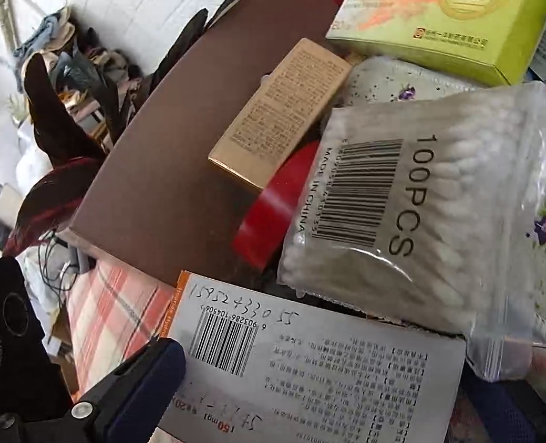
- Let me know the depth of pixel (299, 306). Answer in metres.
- 0.107 m
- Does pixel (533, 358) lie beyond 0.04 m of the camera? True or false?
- True
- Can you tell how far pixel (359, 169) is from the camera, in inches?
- 3.9 in
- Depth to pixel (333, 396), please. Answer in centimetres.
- 8.8 cm
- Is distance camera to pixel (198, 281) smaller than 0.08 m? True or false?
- False
